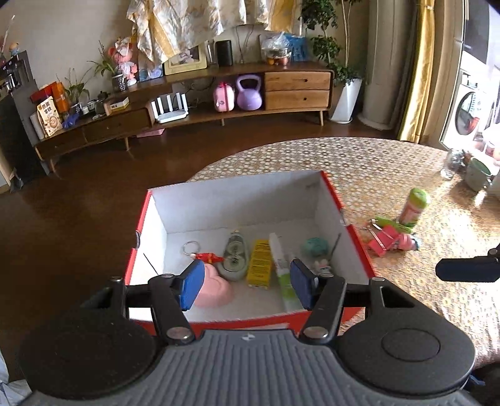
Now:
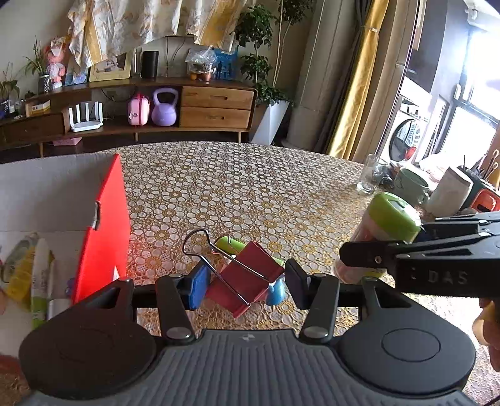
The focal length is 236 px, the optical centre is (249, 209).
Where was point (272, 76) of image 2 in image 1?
[344, 57]
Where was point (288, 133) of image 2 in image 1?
[363, 108]
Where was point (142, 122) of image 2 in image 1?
[229, 108]
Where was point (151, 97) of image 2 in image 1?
[234, 84]
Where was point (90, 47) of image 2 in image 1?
[160, 43]
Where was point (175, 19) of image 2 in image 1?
[242, 9]
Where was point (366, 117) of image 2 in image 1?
[433, 91]
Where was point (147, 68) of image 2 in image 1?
[223, 57]
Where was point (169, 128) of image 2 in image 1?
[256, 112]
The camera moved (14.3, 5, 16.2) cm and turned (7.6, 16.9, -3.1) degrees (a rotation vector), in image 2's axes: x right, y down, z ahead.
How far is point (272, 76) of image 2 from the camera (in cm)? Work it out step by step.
Same point in image 1: (344, 57)
Lens distortion: too large to triangulate
Estimated depth ≈ 154.1 cm
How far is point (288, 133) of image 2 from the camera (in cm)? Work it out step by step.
Same point in image 1: (363, 108)
Lens distortion: too large to triangulate
Estimated depth ≈ 183.4 cm
